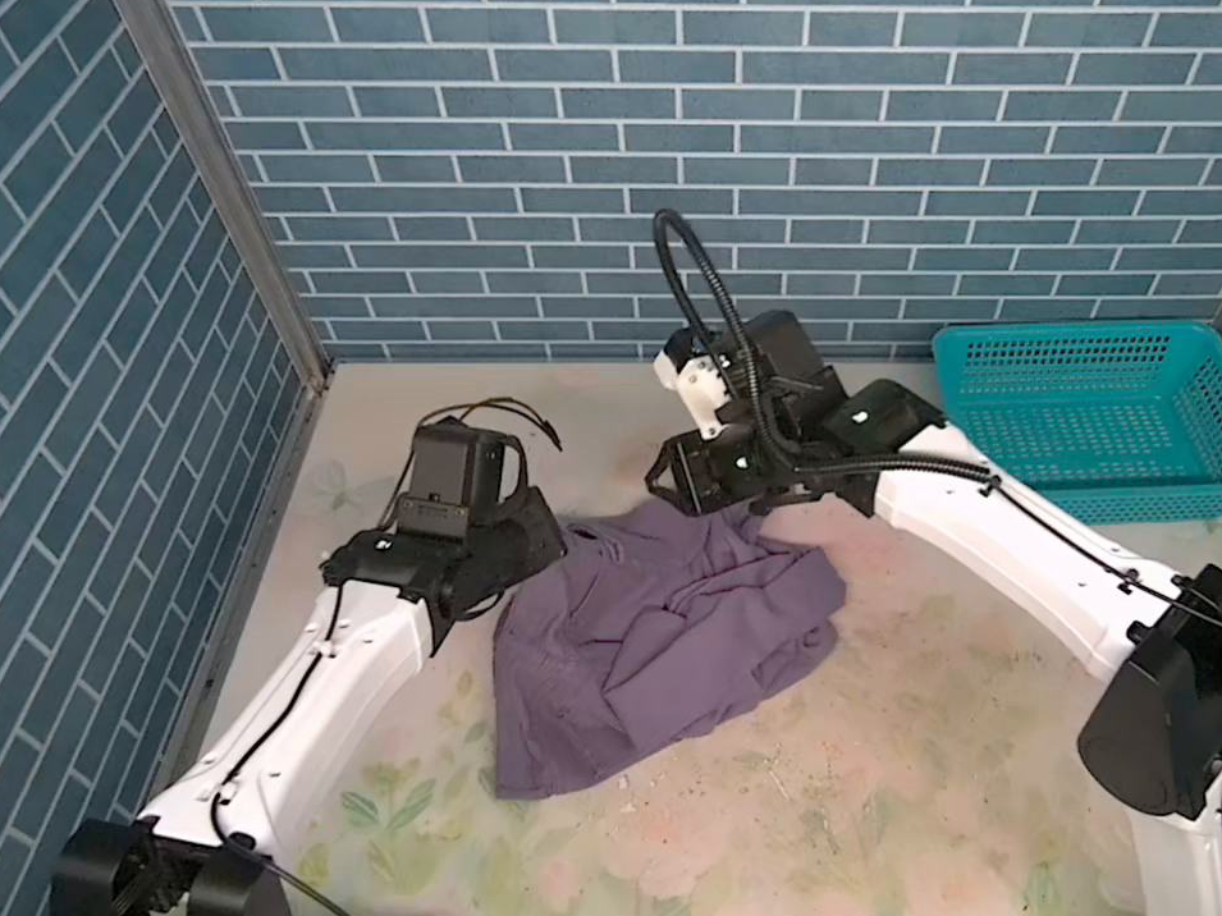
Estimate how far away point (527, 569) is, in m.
0.77
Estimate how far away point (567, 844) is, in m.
0.85
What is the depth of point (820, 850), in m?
0.85
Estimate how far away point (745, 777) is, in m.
0.89
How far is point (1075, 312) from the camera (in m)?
1.22
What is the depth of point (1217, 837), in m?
0.58
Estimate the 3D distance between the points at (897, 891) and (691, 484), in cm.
41.3
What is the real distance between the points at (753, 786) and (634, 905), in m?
0.15
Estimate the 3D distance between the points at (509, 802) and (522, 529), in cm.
28.4
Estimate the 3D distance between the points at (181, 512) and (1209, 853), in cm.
97.0
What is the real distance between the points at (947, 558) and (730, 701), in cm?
36.1
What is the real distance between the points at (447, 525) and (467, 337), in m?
0.65
